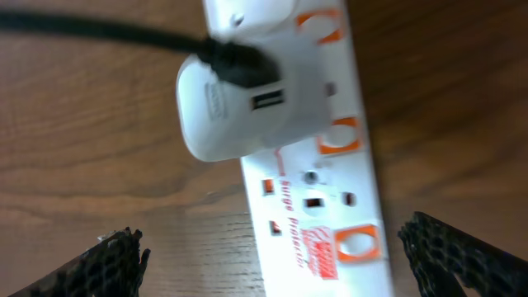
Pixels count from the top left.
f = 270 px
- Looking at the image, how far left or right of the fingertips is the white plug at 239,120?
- left 0.3 inches
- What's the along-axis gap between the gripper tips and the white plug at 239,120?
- 1.2 inches
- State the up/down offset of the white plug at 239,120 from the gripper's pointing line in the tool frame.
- up 1.4 inches
